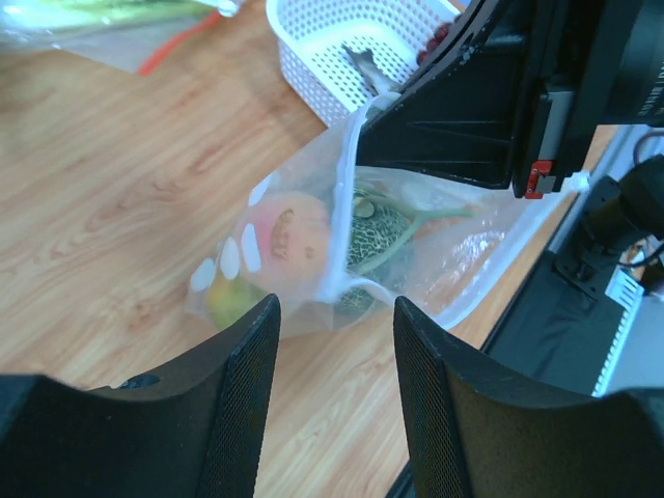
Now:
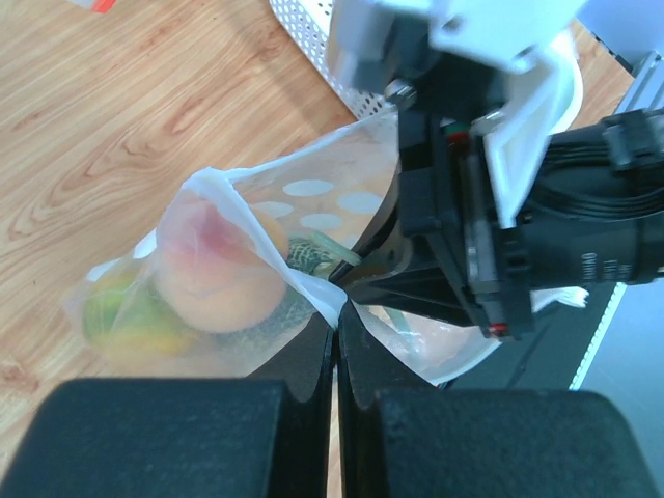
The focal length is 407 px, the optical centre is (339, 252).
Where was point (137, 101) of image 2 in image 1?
[167, 148]
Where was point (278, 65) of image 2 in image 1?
[288, 119]
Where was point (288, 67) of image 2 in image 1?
[297, 120]
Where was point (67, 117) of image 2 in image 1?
[109, 161]
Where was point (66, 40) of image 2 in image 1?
[115, 104]
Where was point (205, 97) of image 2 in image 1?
[225, 144]
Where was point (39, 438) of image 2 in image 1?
on the gripper
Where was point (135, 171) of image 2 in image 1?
[161, 204]
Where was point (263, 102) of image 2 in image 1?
[274, 148]
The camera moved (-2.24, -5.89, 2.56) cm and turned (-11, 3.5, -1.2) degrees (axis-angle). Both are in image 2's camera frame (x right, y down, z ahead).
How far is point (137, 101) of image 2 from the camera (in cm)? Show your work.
Match in image 1: (167, 148)
Lens distortion: small
Without the rotation = (167, 148) rotated by (11, -3.5, 1.2) degrees = (126, 50)
Disparity in y = 50 - 101 = -51 px
Pixels from centre = 50 - 252 = -202 px
Depth = (focal length × move down - pixels from centre × move ahead) / disparity = (407 × (-5.89) - (-202) × 2.56) / (-51) = (-2397.23 - (-517.12)) / (-51) = -1880.11 / (-51) = 36.9 cm
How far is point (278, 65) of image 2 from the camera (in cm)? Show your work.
Match in image 1: (288, 119)
Lens distortion: small
Without the rotation = (288, 119) rotated by (11, -3.5, 1.2) degrees = (261, 22)
Disparity in y = 22 - 65 = -43 px
Pixels from centre = 22 - 252 = -230 px
Depth = (focal length × move down - pixels from centre × move ahead) / disparity = (407 × (-5.89) - (-230) × 2.56) / (-43) = (-2397.23 - (-588.8)) / (-43) = -1808.43 / (-43) = 42.1 cm
